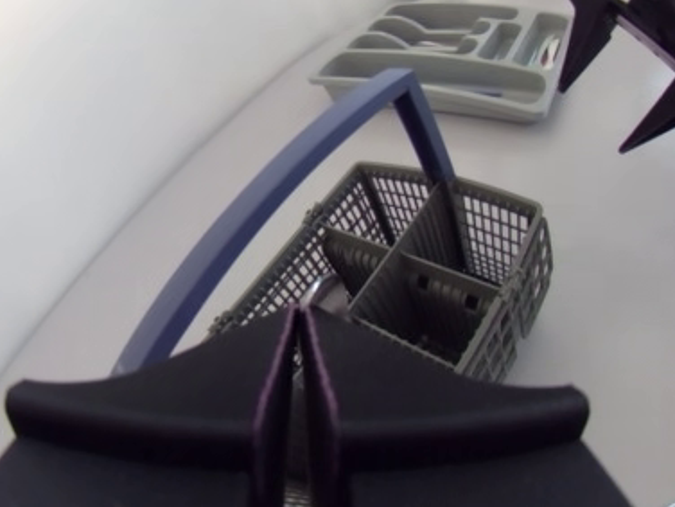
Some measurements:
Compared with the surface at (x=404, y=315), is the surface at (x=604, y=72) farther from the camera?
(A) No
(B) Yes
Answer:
(B) Yes
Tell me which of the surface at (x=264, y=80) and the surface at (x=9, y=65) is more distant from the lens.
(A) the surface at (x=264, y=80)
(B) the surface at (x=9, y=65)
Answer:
(A) the surface at (x=264, y=80)
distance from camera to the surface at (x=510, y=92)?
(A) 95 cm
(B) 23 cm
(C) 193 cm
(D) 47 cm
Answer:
(D) 47 cm
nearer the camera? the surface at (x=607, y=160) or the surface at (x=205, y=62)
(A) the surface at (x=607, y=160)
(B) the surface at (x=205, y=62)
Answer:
(A) the surface at (x=607, y=160)
